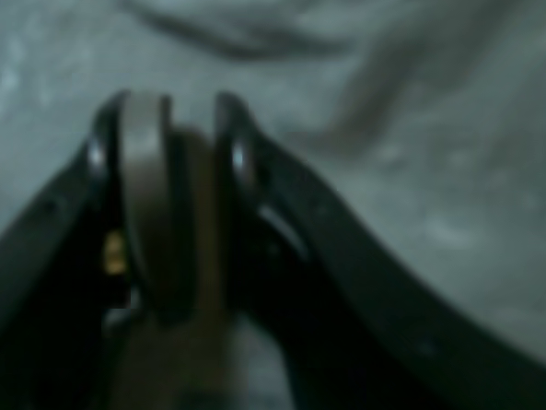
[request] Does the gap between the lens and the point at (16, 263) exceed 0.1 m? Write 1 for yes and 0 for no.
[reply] 0
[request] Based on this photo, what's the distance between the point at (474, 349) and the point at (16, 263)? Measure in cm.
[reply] 5.8 cm
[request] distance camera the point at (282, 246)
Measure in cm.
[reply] 8.5 cm
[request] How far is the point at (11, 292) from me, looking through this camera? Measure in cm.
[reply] 6.2 cm
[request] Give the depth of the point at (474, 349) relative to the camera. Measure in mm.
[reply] 61 mm
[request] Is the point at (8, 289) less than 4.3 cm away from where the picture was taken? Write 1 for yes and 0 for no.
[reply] 0
